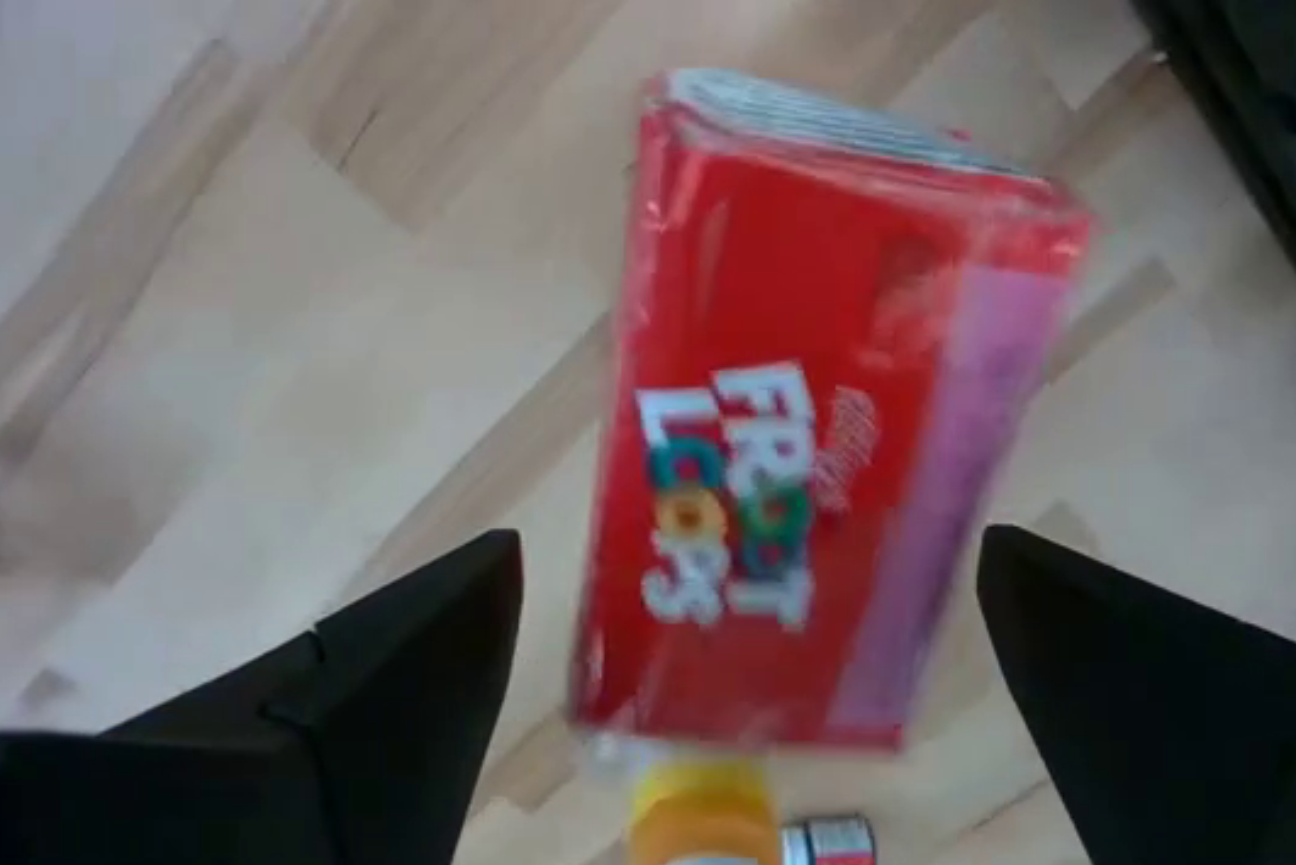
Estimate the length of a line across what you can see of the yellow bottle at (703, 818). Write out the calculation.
Actual span: about 3.2 cm
Endpoints: (632, 818), (773, 818)
Apparent span = 773 - 632 = 141 px
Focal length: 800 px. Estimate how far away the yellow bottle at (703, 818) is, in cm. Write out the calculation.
Distance from the camera = focal length * actual span / apparent span = 800 * 3.2 / 141 = 18.2 cm
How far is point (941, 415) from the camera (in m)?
0.078
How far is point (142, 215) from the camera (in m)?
0.179
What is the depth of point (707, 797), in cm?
17.4
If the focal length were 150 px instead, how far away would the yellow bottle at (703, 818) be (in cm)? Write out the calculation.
Distance from the camera = focal length * actual span / apparent span = 150 * 3.2 / 141 = 3.4 cm
